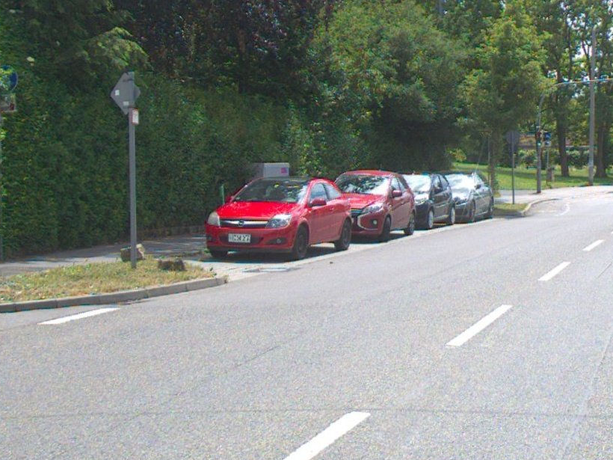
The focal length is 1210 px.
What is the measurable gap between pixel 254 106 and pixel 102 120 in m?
9.27

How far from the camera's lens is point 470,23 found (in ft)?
165

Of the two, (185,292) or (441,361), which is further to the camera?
(185,292)

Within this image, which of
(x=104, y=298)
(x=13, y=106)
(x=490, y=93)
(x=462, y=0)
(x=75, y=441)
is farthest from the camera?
(x=462, y=0)

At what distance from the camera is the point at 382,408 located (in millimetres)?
7709

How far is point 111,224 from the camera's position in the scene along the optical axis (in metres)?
23.9

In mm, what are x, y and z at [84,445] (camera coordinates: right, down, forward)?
(-1230, 1154, 7129)

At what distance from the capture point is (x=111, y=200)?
78.7 ft

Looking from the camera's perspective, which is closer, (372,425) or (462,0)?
(372,425)

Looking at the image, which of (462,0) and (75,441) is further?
(462,0)

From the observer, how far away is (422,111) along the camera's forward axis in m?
39.9

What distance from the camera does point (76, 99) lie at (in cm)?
2304

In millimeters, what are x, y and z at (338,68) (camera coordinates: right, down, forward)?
(982, -4791, 37711)

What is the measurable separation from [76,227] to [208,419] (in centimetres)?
1560

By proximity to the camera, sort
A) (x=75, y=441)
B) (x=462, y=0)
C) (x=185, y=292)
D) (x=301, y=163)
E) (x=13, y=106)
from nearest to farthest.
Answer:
(x=75, y=441)
(x=185, y=292)
(x=13, y=106)
(x=301, y=163)
(x=462, y=0)

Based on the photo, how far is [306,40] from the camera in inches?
1413

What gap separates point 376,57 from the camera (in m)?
40.5

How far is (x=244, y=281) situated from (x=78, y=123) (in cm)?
626

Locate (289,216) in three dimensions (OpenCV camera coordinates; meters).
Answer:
(-0.29, -0.22, 21.58)

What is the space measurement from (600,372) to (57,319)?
6965 mm

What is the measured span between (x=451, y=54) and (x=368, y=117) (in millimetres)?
5025

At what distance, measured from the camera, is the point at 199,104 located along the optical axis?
1156 inches

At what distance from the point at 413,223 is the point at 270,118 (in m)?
5.77
